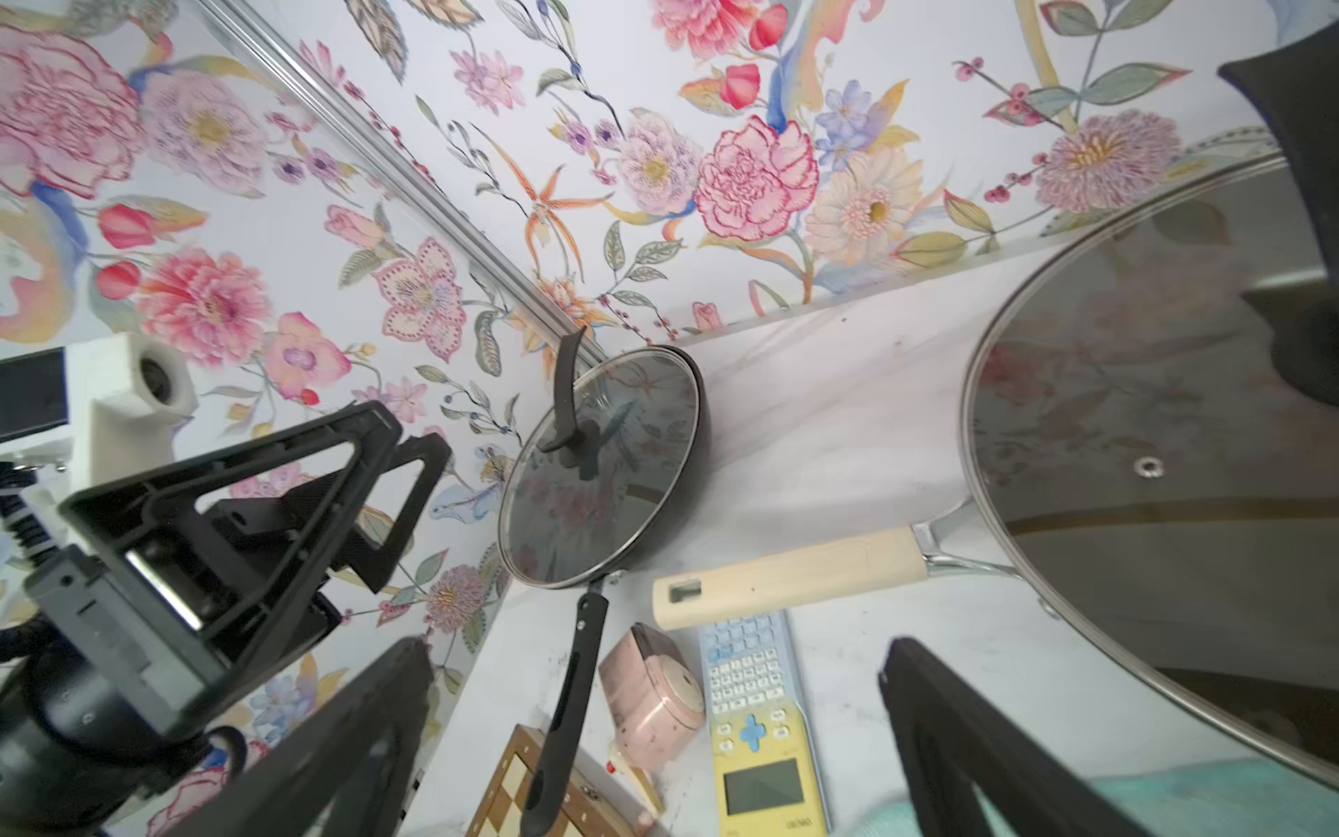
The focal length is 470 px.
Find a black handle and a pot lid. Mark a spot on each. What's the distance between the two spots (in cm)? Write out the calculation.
Black handle: pixel (565, 370), depth ≈ 55.6 cm
Pot lid: pixel (588, 489), depth ≈ 53.5 cm
Offset across the image ≈ 13.2 cm
Depth offset = 55.6 - 53.5 = 2.1 cm
Straight-line distance = √(offset across the image² + depth offset²) = √(13.2² + 2.1²) = 13.4 cm
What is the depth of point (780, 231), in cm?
57.2
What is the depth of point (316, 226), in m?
0.632
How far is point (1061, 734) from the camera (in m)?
0.261
